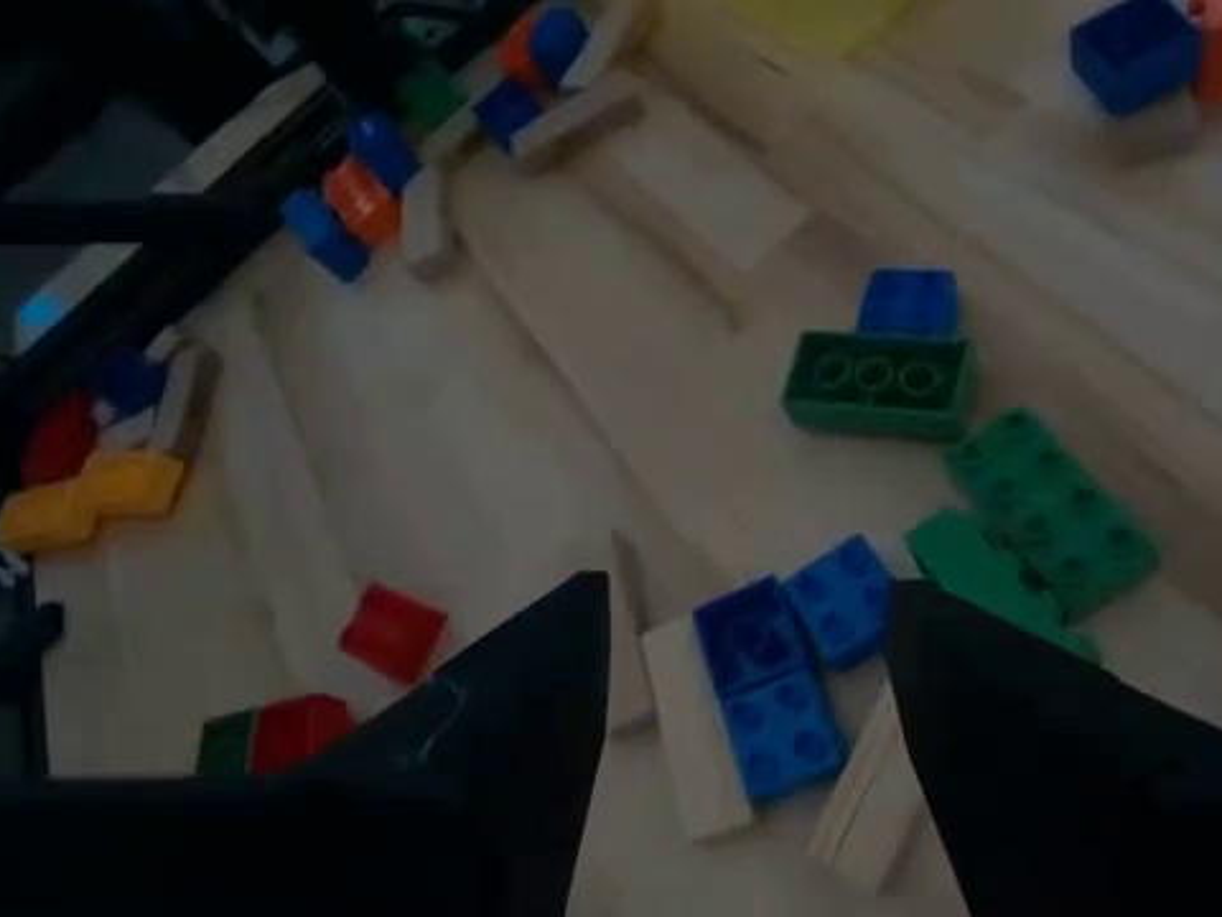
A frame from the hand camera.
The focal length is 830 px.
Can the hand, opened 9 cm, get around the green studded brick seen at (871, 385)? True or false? true
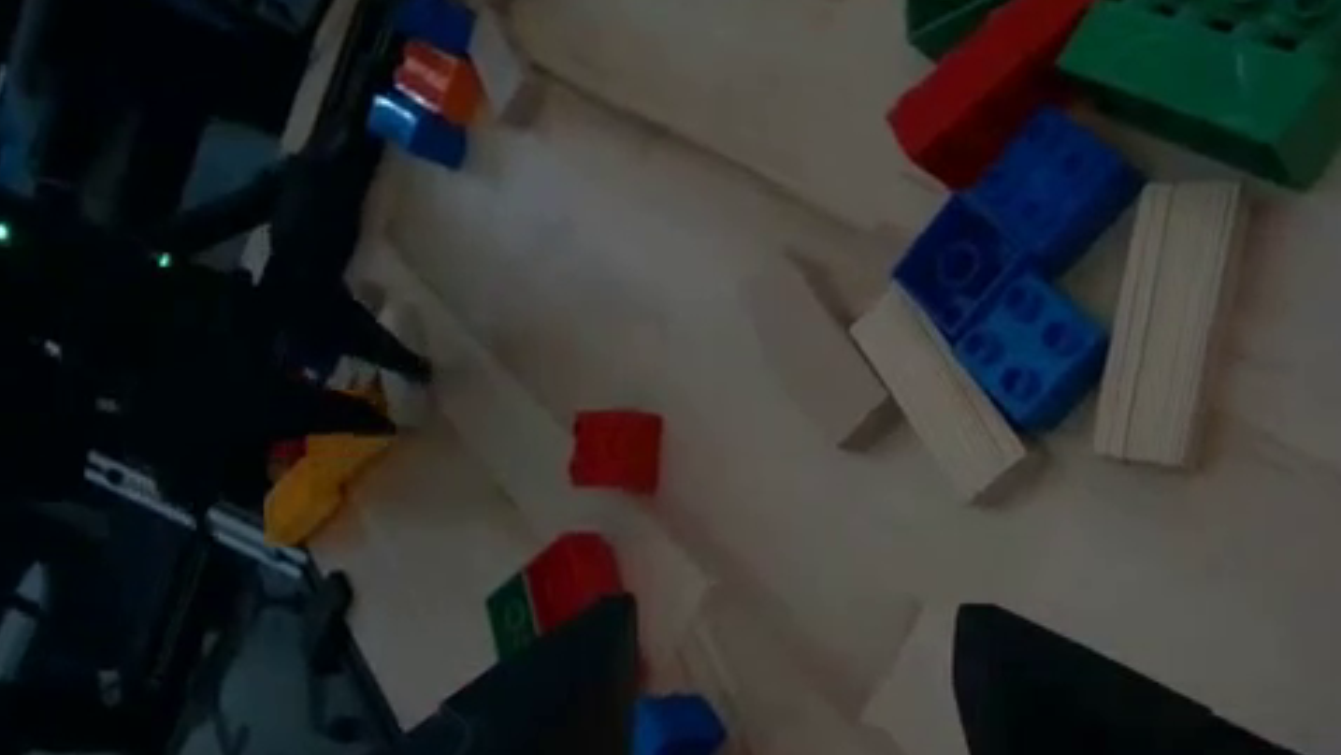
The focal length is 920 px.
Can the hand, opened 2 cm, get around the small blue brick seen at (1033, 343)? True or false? false
